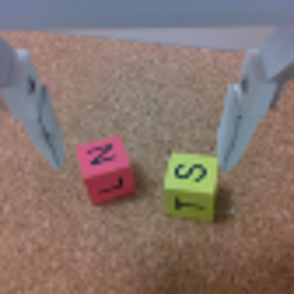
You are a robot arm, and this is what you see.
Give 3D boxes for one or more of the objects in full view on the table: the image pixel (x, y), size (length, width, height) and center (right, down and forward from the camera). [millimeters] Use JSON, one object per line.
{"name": "yellow-green letter cube", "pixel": [190, 180], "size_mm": [64, 37, 35], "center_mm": [32, 20, 276]}
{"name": "red letter cube", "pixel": [106, 173], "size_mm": [36, 31, 35], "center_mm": [-31, 20, 282]}

